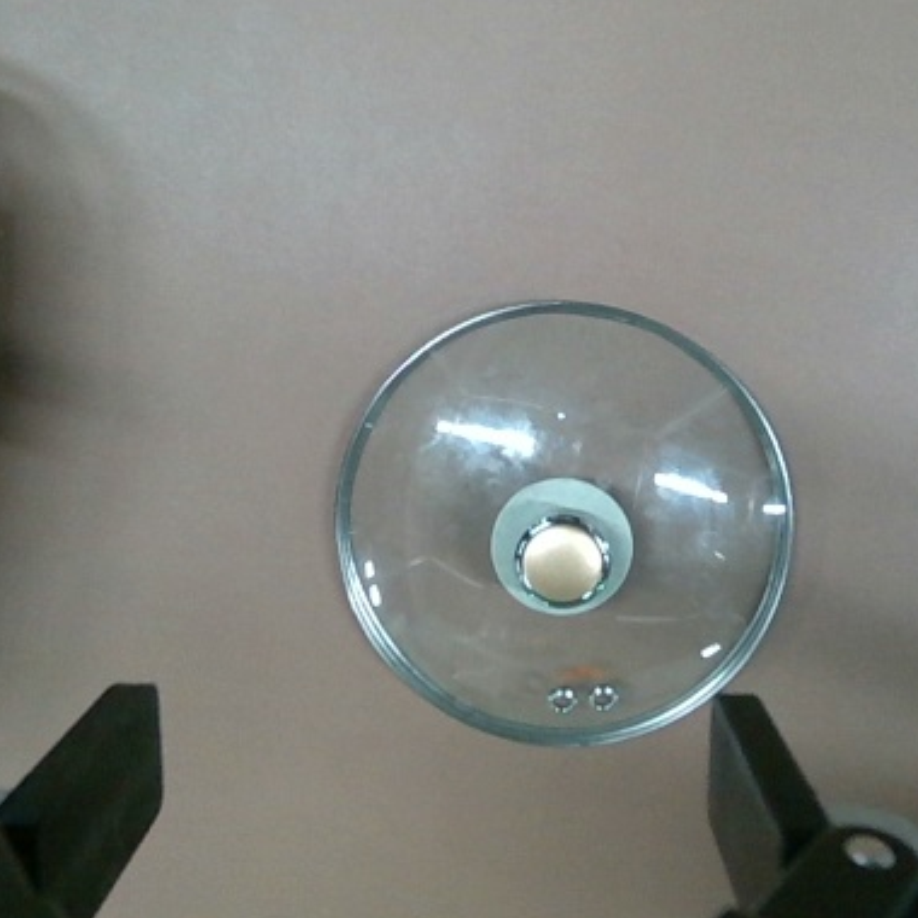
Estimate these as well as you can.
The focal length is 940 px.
The lid at <566, 506> sideways from the fingers: how far?
1) 4.4 cm to the right
2) 4.4 cm to the left
-> 1)
Give me the depth of the lid at <566, 506>.
1) 24.0 cm
2) 166.0 cm
3) 45.7 cm
4) 87.1 cm
-> 3)
